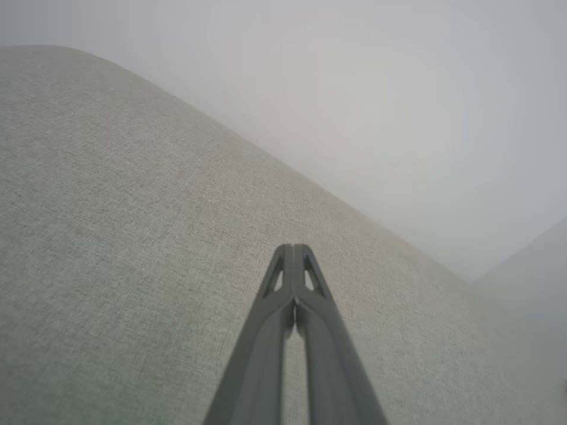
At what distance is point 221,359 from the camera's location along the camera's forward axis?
7.19 inches

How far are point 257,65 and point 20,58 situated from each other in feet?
1.145

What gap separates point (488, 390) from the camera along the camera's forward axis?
291 mm

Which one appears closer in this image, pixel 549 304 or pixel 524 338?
pixel 524 338

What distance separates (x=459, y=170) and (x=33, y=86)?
0.719m

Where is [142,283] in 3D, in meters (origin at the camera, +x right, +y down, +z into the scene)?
(-0.091, 0.046, 0.191)

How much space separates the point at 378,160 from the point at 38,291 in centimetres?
59.4

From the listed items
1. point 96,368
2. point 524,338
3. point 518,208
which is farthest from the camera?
point 518,208

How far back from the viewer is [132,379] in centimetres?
15.6

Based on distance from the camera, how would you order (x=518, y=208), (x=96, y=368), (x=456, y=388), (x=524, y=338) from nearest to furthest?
(x=96, y=368) → (x=456, y=388) → (x=524, y=338) → (x=518, y=208)

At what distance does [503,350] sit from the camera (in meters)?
0.360

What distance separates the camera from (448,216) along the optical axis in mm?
686

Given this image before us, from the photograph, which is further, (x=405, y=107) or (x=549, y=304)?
(x=549, y=304)

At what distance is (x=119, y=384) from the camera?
0.152 meters

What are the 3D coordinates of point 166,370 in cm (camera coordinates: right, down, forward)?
(-6.5, 8.9, 16.6)

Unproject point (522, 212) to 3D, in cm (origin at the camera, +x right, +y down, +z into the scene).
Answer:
(58.1, 0.0, 66.0)

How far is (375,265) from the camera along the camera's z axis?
346 mm

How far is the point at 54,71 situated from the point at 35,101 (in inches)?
3.26

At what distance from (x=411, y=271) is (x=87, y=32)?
0.699m

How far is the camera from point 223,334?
194 millimetres

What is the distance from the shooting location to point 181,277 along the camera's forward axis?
0.206 m

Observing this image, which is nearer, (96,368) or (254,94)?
(96,368)

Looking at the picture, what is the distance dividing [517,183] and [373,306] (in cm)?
57.4
